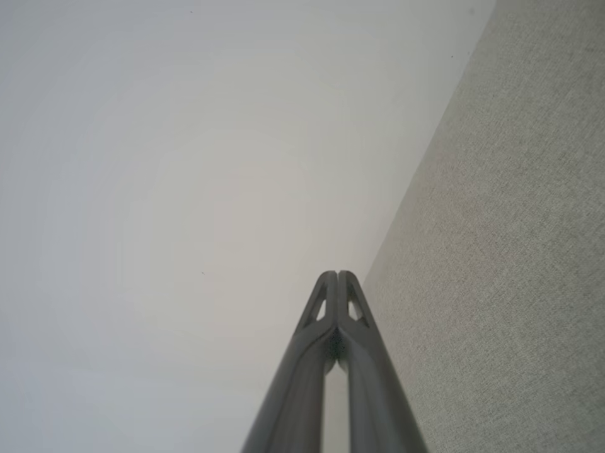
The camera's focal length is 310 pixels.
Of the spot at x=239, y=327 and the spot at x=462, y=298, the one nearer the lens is the spot at x=462, y=298.
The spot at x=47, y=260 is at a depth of 62.6 centimetres.
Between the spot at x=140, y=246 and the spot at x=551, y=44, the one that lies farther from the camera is the spot at x=140, y=246.
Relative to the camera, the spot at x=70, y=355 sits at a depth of 78.3 centimetres.
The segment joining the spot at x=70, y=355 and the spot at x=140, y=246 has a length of 39.4 centimetres.
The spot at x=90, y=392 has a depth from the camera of 83.8 centimetres.
